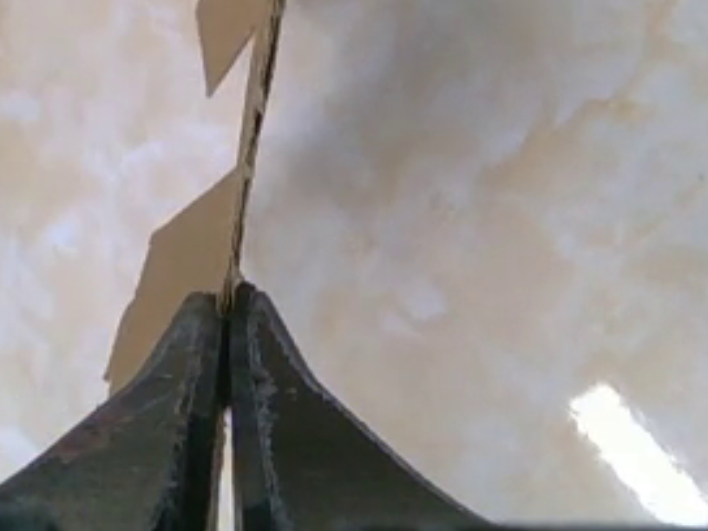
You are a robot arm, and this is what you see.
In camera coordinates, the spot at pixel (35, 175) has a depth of 15.8 in.
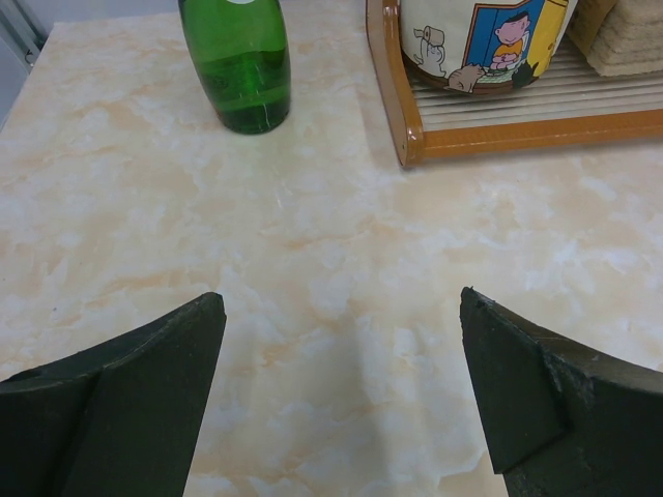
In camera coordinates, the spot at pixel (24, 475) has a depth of 2.4 in.
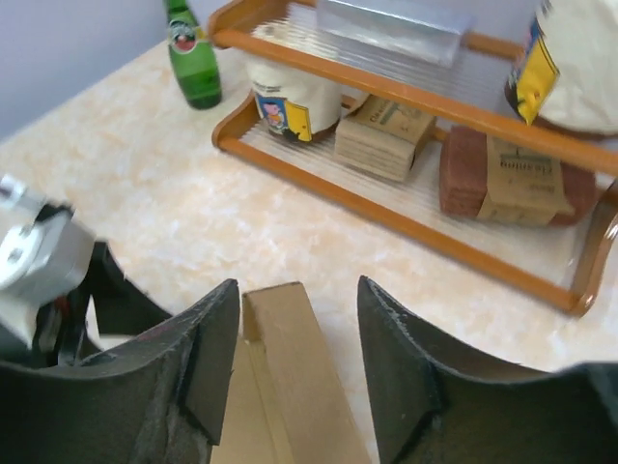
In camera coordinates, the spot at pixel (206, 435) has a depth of 3.6 in.
